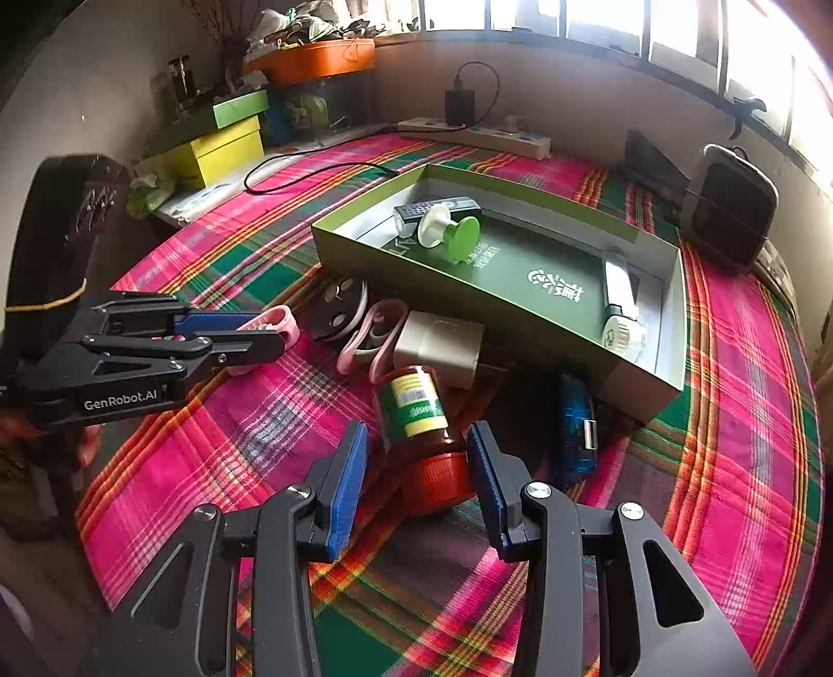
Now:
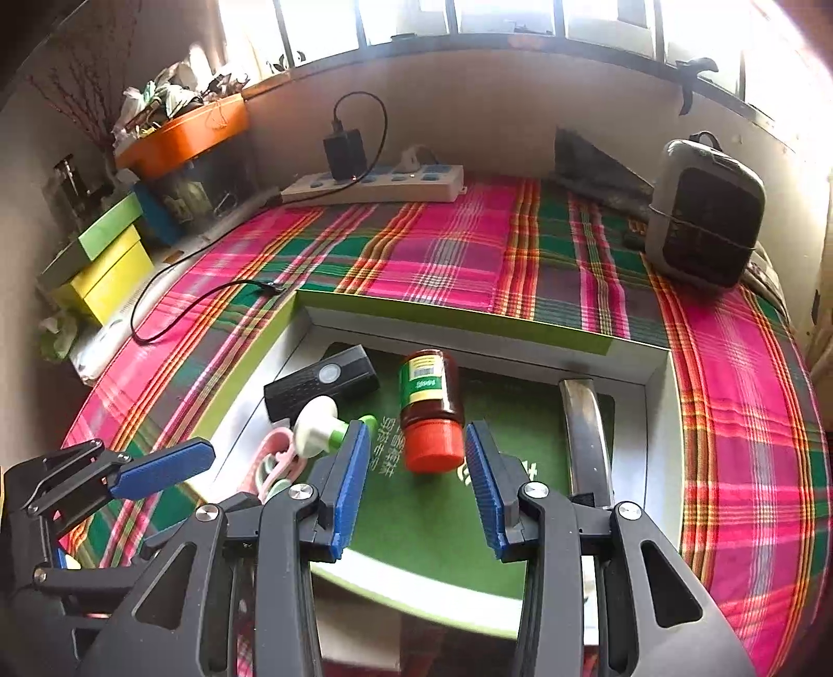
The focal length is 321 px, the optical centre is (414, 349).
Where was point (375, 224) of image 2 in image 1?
[477, 158]
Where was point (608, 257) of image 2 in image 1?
[650, 220]
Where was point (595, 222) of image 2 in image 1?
[646, 200]
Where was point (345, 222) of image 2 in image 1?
[452, 152]
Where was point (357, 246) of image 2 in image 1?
[463, 164]
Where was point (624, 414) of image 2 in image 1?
[646, 289]
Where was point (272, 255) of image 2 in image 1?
[391, 158]
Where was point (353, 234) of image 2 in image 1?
[460, 159]
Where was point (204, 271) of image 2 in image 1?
[324, 159]
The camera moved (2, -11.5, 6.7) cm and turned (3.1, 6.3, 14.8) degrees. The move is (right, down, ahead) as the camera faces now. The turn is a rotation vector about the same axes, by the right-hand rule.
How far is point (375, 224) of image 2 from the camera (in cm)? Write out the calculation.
Match in image 1: (477, 158)
Lens distortion: too large to triangulate
Depth ~ 32.9 cm
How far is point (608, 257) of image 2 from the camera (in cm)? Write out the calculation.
Match in image 1: (650, 220)
Lens distortion: too large to triangulate
Depth ~ 25.3 cm
